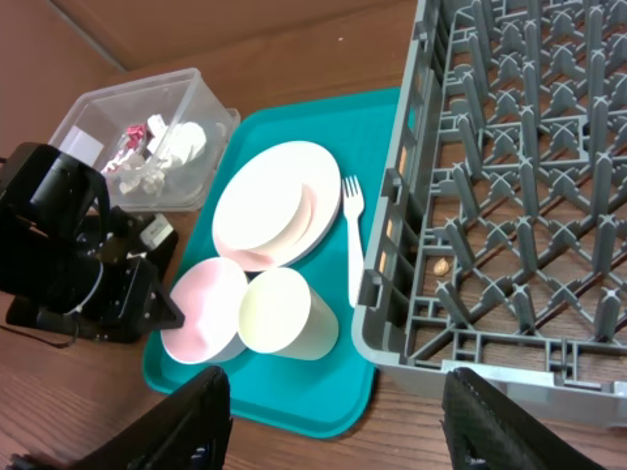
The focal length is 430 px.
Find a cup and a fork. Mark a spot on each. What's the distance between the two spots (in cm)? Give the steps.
Cup: at (289, 327), depth ≈ 35.7 cm
Fork: at (353, 193), depth ≈ 49.3 cm
Difference across the image ≈ 13.8 cm
Depth difference = 49.3 − 35.7 = 13.6 cm
Straight-line distance = √(difference across the image² + depth difference²) = √(13.8² + 13.6²) = 19.4 cm
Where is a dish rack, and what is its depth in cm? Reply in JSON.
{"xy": [570, 176], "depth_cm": 37.1}
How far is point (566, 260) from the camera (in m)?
0.362
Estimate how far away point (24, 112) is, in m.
0.874
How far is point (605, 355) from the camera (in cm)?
31.8
